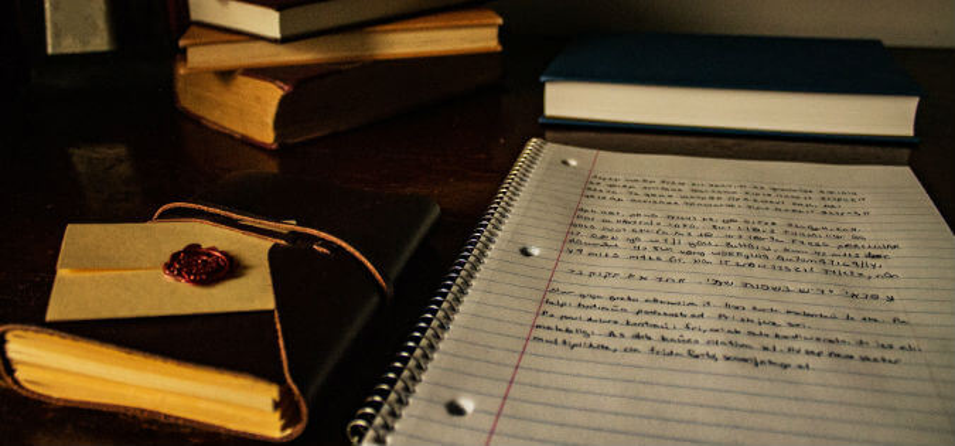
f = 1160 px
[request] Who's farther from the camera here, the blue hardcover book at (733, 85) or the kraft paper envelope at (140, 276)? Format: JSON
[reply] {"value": "blue hardcover book"}
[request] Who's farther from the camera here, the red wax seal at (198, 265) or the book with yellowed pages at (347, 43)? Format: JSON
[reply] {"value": "book with yellowed pages"}
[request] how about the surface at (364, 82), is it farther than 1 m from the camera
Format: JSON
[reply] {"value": false}
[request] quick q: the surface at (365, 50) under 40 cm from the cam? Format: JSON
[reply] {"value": false}
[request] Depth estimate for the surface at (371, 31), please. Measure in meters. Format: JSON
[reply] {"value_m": 0.742}
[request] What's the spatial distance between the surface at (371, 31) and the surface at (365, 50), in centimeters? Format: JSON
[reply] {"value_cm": 1.2}
